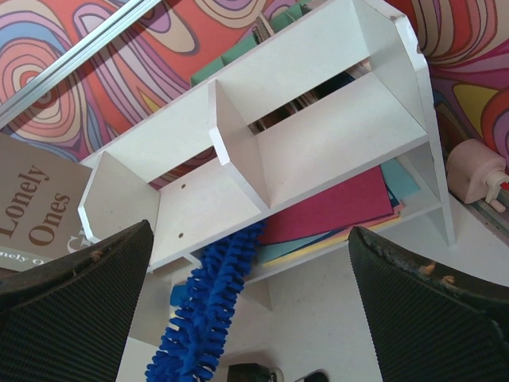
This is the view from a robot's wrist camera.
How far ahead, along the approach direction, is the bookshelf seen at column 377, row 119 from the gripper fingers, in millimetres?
218
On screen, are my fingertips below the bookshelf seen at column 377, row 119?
yes
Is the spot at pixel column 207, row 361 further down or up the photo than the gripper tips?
down
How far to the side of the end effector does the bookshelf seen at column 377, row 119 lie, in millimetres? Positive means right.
143
